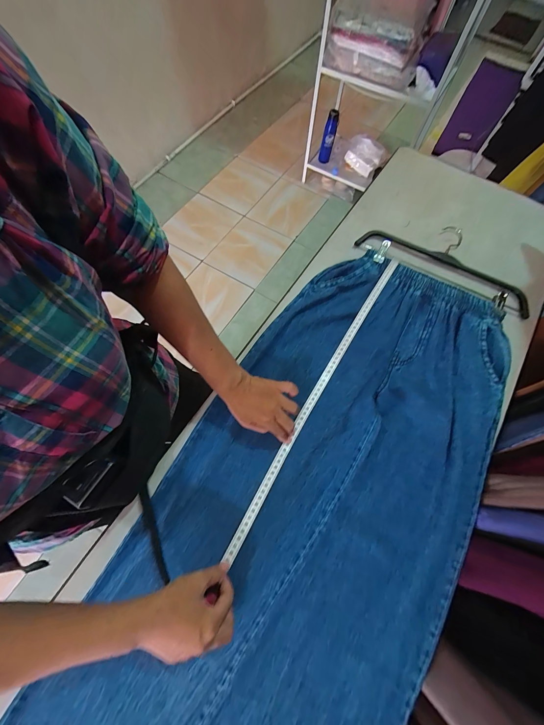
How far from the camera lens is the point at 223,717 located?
0.333 meters

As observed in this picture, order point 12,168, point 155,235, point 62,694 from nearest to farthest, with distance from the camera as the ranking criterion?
point 12,168 < point 155,235 < point 62,694

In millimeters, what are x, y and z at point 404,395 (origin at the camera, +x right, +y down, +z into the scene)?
(223, 56, 466)

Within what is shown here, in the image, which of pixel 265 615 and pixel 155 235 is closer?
pixel 155 235

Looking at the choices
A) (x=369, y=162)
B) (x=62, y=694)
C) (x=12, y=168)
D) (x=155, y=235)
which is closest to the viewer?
(x=12, y=168)

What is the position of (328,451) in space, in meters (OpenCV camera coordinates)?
(0.089, 0.143, 0.439)

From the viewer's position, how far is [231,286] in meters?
1.422

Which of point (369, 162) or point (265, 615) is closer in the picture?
point (265, 615)

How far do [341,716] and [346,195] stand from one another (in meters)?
1.870

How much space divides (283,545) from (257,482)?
9.3 centimetres

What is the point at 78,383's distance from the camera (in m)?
0.222

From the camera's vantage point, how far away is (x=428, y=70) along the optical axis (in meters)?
1.037

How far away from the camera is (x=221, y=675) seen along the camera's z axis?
34.5 centimetres

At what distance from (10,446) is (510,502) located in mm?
567

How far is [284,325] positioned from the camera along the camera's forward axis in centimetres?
52.2

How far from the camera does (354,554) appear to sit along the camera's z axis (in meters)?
0.403

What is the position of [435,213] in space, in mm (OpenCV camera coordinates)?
(378, -344, 635)

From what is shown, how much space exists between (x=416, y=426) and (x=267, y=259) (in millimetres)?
1226

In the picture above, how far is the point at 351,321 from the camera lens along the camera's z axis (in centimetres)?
52.2

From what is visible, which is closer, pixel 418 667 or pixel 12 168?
pixel 12 168

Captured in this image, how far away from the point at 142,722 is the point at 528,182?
68.70 inches

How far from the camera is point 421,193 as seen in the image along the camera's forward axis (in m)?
0.642

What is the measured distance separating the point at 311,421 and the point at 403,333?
238 mm
